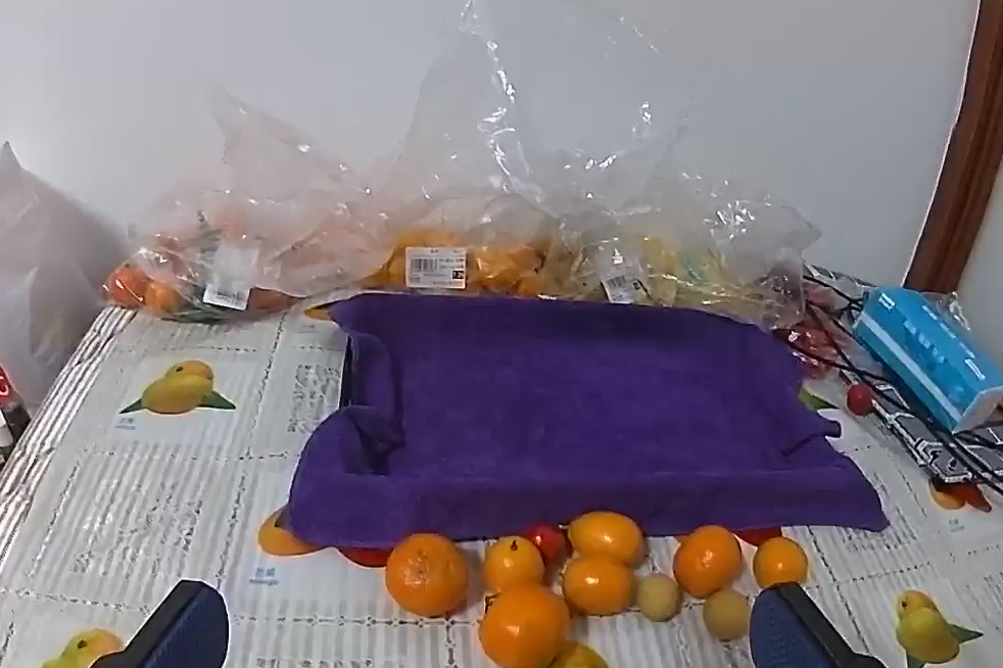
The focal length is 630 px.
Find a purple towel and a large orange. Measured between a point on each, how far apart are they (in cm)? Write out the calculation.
Purple towel: at (487, 415), depth ≈ 43.7 cm
Large orange: at (425, 572), depth ≈ 29.9 cm
Offset in the image plane ≈ 8.1 cm
Depth offset = 43.7 − 29.9 = 13.8 cm
Straight-line distance = √(offset in the image plane² + depth offset²) = √(8.1² + 13.8²) = 16.0 cm
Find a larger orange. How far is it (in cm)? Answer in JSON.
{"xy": [527, 623], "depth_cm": 27.5}
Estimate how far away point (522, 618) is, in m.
0.276
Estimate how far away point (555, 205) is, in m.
0.385
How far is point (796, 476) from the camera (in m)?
0.369
